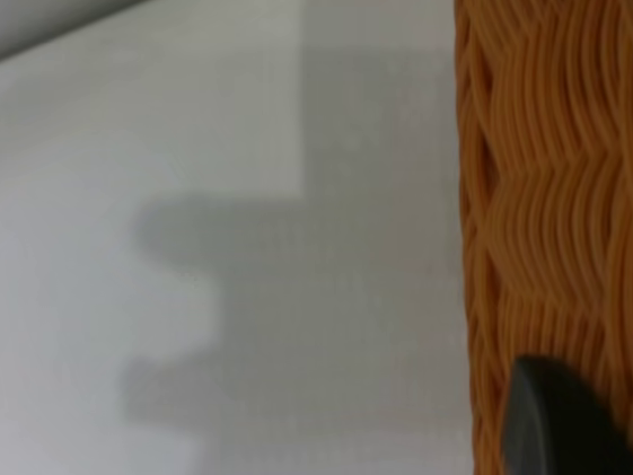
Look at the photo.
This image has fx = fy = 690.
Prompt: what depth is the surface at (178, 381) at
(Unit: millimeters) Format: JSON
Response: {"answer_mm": 301}

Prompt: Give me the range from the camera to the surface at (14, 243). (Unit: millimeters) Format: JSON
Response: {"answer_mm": 302}

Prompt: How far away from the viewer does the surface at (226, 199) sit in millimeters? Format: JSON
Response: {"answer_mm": 309}

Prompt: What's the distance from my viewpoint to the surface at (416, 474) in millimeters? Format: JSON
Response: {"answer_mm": 304}

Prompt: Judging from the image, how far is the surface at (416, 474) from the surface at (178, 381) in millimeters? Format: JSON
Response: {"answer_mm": 112}

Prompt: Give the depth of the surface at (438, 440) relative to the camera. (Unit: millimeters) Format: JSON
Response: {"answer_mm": 306}

